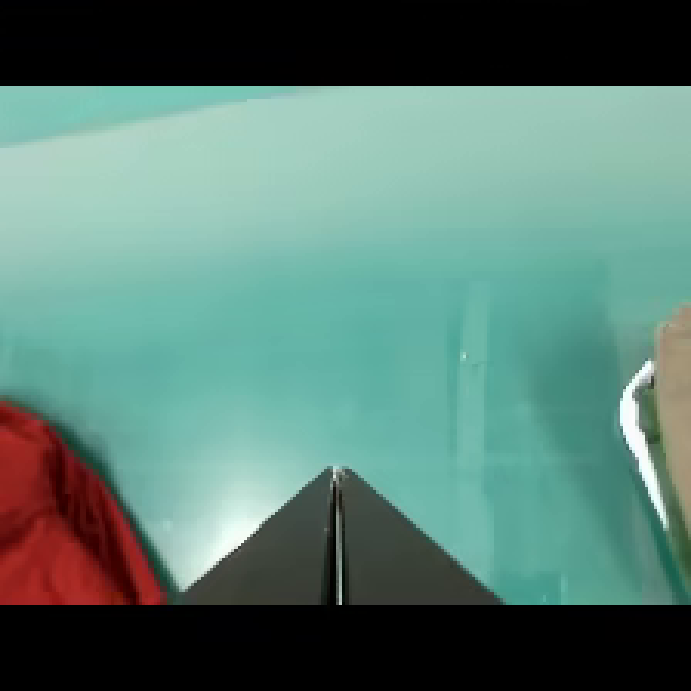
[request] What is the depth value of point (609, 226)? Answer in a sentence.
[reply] Looking through the camera, point (609, 226) is about 21 in away.
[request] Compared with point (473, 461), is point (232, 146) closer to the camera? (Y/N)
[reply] N.
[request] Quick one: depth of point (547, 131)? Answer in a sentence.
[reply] The distance between the lens and point (547, 131) is 22 in.
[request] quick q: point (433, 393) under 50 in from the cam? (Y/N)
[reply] Y.
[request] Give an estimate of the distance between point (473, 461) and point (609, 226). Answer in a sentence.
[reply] The vector from point (473, 461) to point (609, 226) has a length of 8 in.
